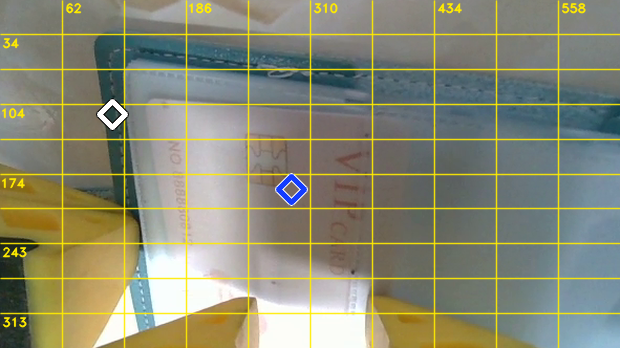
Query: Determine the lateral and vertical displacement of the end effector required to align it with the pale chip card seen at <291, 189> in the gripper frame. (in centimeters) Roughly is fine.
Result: left 0 centimetres and up 3 centimetres
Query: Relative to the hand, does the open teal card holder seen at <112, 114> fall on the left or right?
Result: left
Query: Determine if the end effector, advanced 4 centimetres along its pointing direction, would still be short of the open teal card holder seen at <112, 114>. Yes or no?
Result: no
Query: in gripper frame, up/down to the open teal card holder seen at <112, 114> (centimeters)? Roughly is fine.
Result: up 4 centimetres
